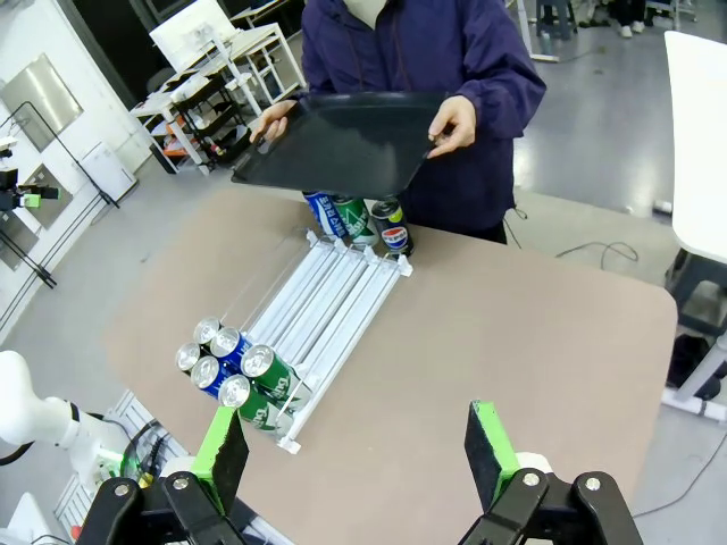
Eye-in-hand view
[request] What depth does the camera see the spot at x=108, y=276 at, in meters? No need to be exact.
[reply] The spot at x=108, y=276 lies at roughly 2.73 meters from the camera.
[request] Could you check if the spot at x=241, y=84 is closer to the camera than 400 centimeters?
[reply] yes
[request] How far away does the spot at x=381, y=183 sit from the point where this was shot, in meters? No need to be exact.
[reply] The spot at x=381, y=183 appears at a camera distance of 0.61 meters.
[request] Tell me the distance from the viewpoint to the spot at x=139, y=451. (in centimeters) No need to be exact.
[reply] In this image, the depth of the spot at x=139, y=451 is roughly 86 centimeters.
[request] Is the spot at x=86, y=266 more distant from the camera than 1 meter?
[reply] yes
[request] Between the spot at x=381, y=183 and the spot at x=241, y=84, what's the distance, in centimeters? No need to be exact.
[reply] Measured point to point, the spot at x=381, y=183 and the spot at x=241, y=84 are 267 centimeters apart.
